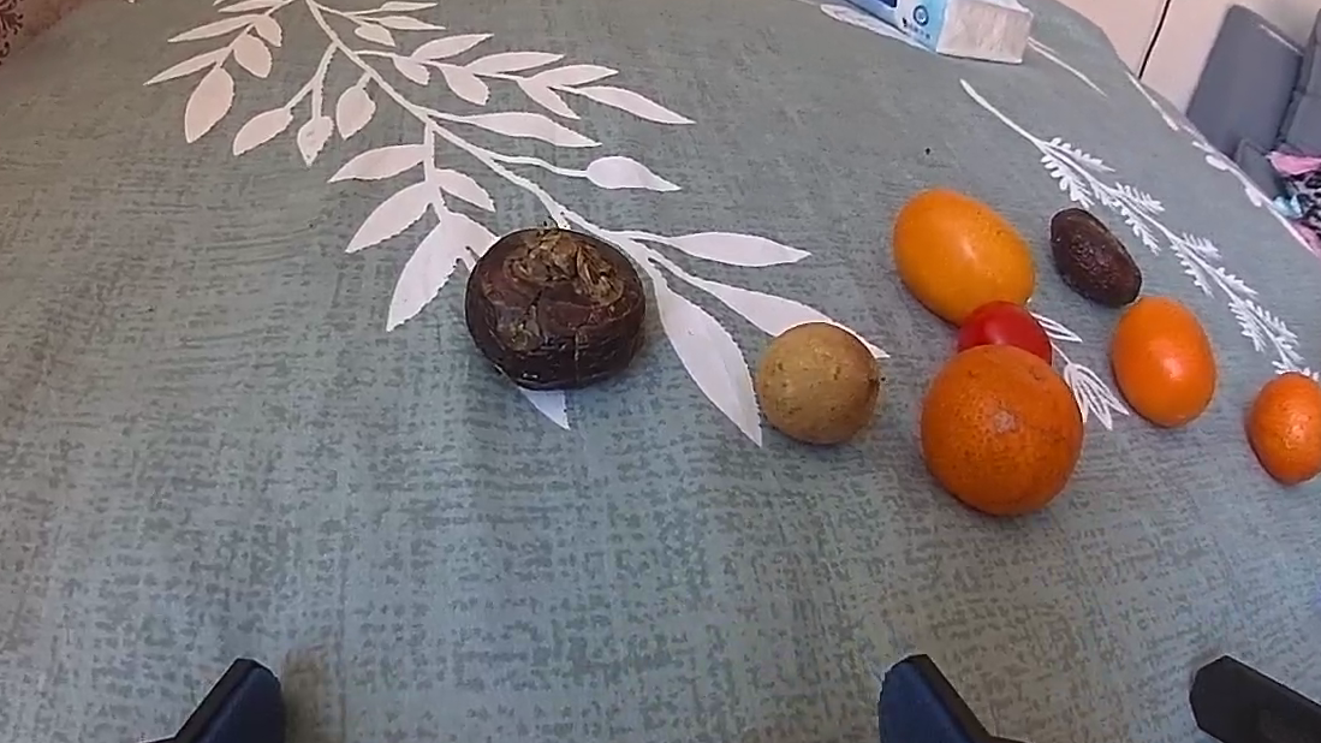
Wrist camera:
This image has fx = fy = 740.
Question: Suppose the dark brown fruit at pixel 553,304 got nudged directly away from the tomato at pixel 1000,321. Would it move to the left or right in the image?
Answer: Left

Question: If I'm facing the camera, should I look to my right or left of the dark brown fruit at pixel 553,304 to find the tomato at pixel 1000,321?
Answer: Left

